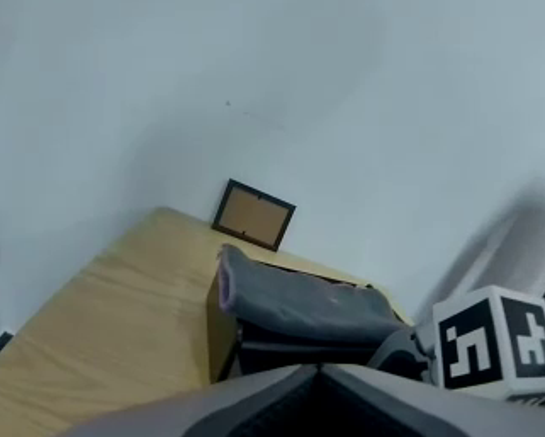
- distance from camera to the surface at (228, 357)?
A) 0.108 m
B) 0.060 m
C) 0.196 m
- C
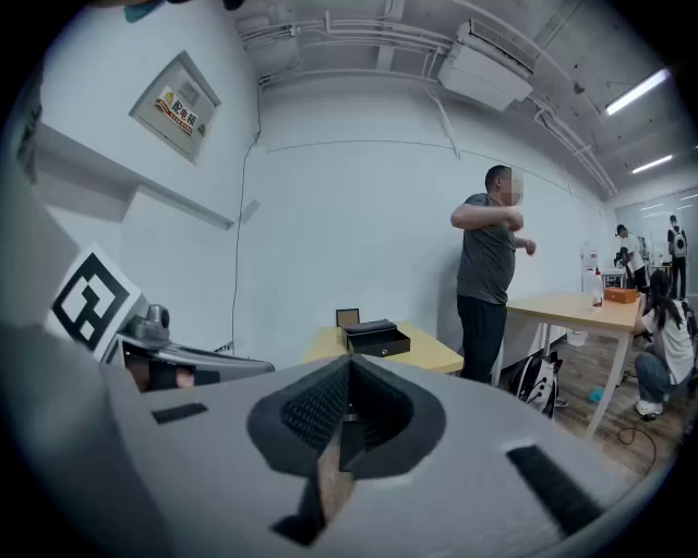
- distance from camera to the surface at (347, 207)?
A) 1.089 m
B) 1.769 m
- A
